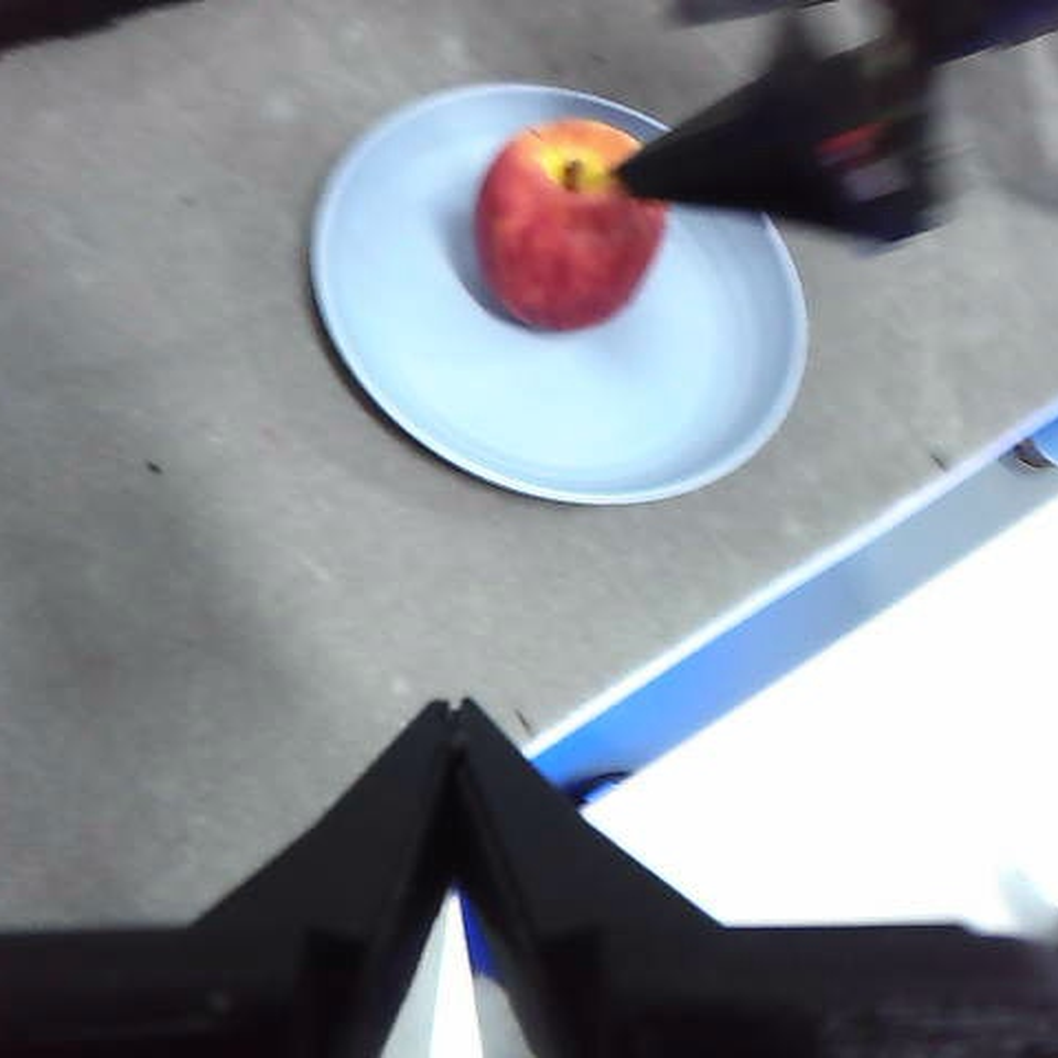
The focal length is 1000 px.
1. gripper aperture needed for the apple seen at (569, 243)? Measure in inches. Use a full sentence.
To grasp the apple seen at (569, 243), the gripper must open about 2.7 in.
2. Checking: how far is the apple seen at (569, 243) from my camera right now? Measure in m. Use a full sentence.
The depth of the apple seen at (569, 243) is 0.360 m.
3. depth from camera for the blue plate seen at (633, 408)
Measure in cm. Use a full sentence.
The distance between the lens and the blue plate seen at (633, 408) is 39.9 cm.
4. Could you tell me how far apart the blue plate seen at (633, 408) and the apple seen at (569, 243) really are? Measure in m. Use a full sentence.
The 3D distance between the blue plate seen at (633, 408) and the apple seen at (569, 243) comes to 0.074 m.
